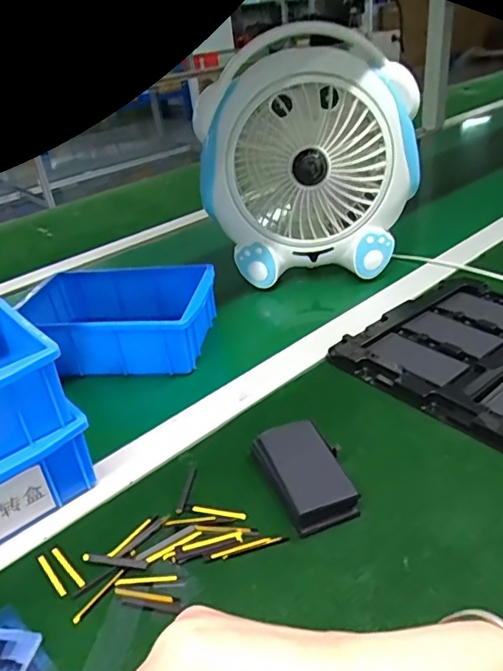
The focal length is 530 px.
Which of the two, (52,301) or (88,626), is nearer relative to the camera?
(88,626)

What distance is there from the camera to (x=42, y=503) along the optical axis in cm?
38.3

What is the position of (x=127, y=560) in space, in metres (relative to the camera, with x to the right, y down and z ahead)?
(-0.081, 0.147, 0.348)

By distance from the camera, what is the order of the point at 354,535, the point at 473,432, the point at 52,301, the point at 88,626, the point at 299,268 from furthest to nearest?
the point at 299,268
the point at 52,301
the point at 473,432
the point at 354,535
the point at 88,626

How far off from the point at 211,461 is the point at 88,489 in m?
0.095

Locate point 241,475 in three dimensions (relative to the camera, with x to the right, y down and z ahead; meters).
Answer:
(-0.008, 0.107, 0.405)

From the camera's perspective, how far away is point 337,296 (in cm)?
73.0

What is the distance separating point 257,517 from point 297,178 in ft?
1.345

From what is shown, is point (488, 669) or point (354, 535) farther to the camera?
point (354, 535)

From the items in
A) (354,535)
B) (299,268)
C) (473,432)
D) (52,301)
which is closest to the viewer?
(354,535)

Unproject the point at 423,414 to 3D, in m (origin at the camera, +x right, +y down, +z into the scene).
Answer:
(0.146, 0.067, 0.449)

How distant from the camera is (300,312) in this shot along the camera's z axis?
72.7 cm

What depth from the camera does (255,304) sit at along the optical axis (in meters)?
0.706

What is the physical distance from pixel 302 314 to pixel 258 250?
0.115 m

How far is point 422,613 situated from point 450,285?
0.440 metres

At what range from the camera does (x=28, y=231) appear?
100.8 centimetres

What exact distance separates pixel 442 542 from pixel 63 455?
26.2cm

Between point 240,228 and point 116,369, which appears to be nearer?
point 116,369

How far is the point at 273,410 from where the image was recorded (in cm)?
47.4

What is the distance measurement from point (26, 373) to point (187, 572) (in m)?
0.164

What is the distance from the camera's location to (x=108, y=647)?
30.4 centimetres

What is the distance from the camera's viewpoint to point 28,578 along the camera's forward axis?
0.349 meters

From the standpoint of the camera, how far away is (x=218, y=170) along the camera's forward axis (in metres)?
0.639
